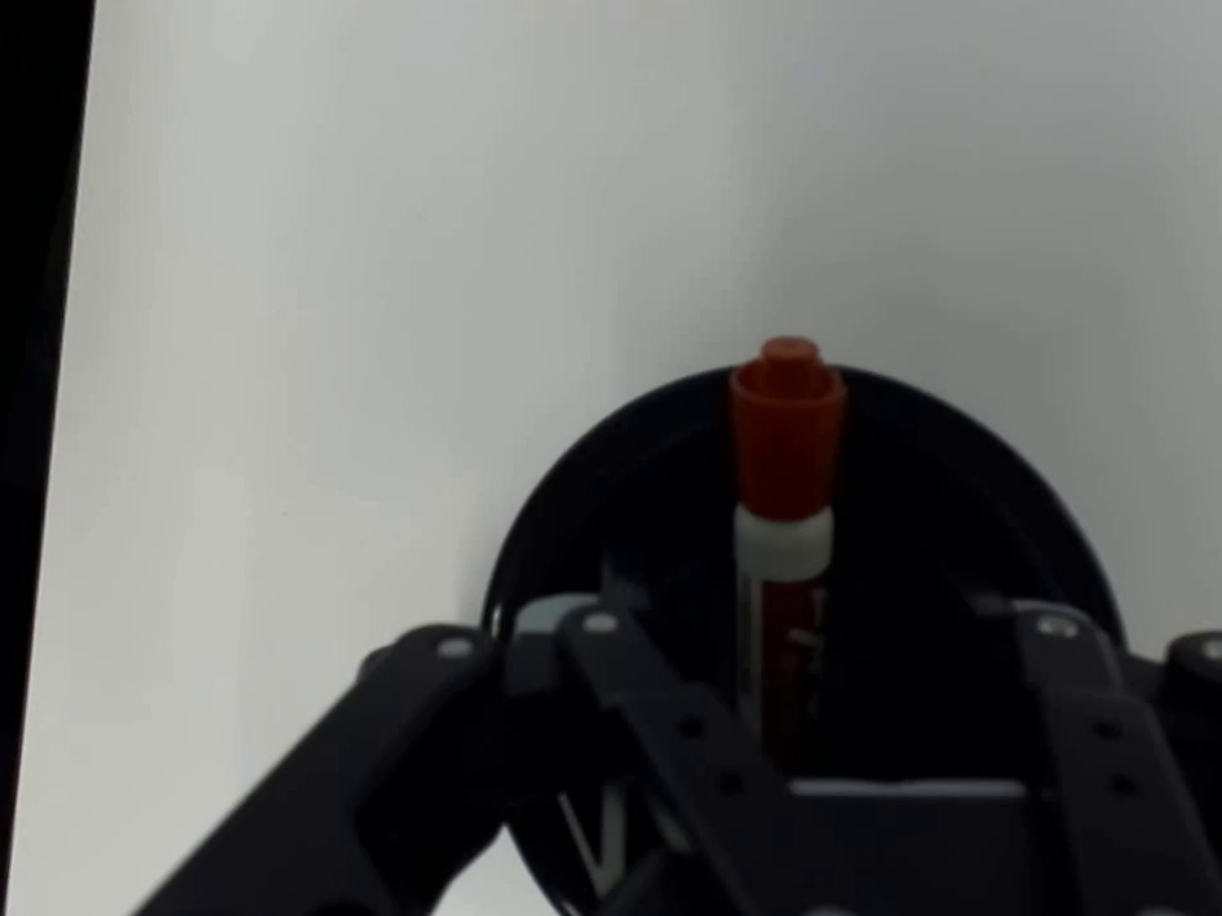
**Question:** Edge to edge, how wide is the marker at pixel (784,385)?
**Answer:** 1.5 cm

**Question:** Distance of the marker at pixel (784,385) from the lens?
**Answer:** 14.3 cm

